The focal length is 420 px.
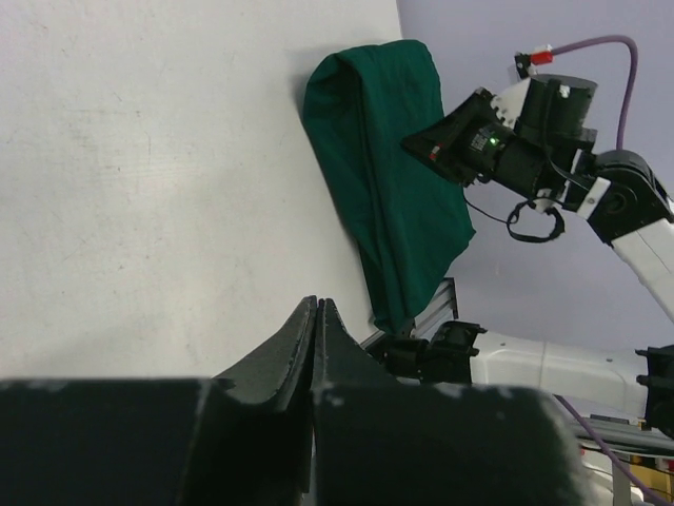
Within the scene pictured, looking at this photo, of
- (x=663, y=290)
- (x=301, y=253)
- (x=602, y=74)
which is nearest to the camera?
(x=663, y=290)

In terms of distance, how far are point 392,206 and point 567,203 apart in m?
0.200

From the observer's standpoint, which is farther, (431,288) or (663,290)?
(431,288)

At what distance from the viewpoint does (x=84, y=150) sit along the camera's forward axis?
308 millimetres

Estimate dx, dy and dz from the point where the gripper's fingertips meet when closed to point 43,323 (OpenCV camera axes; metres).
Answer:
(-0.195, 0.028, 0.132)

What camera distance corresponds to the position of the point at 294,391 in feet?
0.232

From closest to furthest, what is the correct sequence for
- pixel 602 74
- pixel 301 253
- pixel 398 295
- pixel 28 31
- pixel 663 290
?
pixel 28 31 → pixel 663 290 → pixel 301 253 → pixel 398 295 → pixel 602 74

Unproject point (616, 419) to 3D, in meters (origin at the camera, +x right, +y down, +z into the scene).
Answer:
(0.502, 0.287, 0.729)

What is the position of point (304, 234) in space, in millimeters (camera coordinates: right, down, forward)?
(-37, -28, 509)

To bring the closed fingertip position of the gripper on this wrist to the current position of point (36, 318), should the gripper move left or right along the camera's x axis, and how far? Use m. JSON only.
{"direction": "left", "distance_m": 0.198}

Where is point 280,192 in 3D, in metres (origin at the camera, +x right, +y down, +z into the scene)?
(-0.062, -0.075, 0.477)

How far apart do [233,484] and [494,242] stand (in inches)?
33.55

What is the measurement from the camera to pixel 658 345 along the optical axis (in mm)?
711

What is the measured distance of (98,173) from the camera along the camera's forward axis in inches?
12.42

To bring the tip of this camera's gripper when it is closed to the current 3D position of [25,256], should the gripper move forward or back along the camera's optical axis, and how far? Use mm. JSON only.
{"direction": "forward", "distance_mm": 126}

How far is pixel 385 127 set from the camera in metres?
0.507

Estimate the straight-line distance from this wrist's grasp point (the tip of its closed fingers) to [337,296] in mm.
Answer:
413

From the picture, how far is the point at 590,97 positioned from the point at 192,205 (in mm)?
372

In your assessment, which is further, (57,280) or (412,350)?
(412,350)

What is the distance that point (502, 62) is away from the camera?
74.3 cm

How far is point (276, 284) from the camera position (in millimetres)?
466

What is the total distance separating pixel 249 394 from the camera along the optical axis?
0.067 m

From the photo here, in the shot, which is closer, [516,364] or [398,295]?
[516,364]

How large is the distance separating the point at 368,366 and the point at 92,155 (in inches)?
12.33

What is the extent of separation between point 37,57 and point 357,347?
1.072ft

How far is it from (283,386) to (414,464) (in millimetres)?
46

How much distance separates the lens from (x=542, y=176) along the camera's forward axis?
16.32 inches
